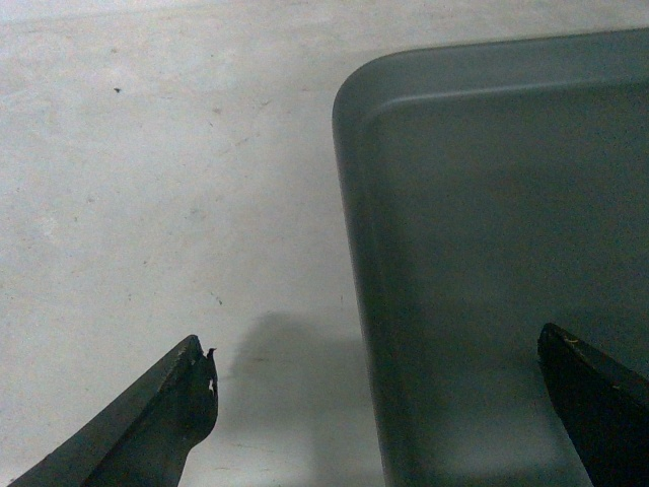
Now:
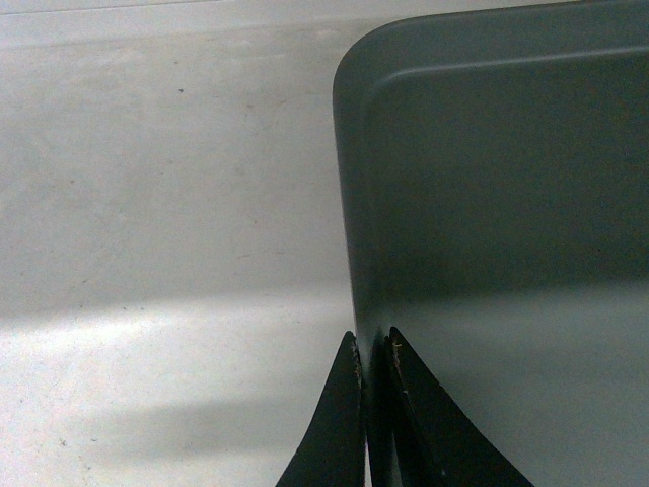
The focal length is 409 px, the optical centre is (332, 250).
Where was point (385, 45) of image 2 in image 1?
moved
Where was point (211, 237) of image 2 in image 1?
[149, 329]
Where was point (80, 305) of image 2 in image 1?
out of view
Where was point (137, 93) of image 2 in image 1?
[54, 95]
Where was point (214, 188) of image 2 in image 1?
[158, 241]
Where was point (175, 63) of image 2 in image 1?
[113, 52]
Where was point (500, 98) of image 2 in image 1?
out of view
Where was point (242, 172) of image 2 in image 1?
[204, 215]
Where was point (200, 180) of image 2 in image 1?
[137, 227]
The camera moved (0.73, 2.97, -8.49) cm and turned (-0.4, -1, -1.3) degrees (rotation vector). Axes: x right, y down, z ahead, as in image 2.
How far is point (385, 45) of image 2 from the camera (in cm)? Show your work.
Match in image 1: it moved, so can't triangulate
Estimated depth ≈ 14.4 cm
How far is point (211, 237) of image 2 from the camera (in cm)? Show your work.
Match in image 1: (149, 329)
Lens distortion: small
Corrected for the turn = (149, 329) rotated by (0.4, 1, 1.3) degrees = (156, 321)
Disparity in y = 321 − 237 = 84 px
Pixels from centre = 321 − 250 = 71 px
Depth = (focal length × move down − pixels from centre × move ahead) / disparity = (409 × 2.97 − 71 × (-8.49)) / 84 = (1214.73 − (-602.79)) / 84 = 1817.52 / 84 = 21.6 cm
